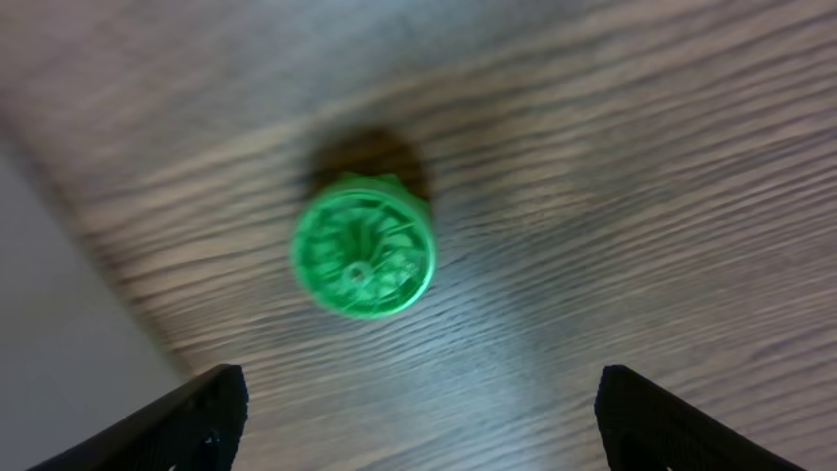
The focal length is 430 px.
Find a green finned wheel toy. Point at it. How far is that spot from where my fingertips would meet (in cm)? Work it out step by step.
Where the fingertips would meet: at (414, 389), depth: about 9.5 cm
Green finned wheel toy: at (364, 240), depth: about 14.5 cm
Ahead = object depth - fingertip depth = 14.5 - 9.5 = 5.0 cm
Right of the fingertips: about -1.7 cm
Down from the fingertips: about -3.3 cm
Total distance = sqrt(ahead^2 + right^2 + down^2) = sqrt(5.0^2 + (-1.7)^2 + (-3.3)^2) = 6.2 cm
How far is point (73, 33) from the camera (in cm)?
14.3
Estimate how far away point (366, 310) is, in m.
0.15
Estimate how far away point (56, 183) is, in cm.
16.3
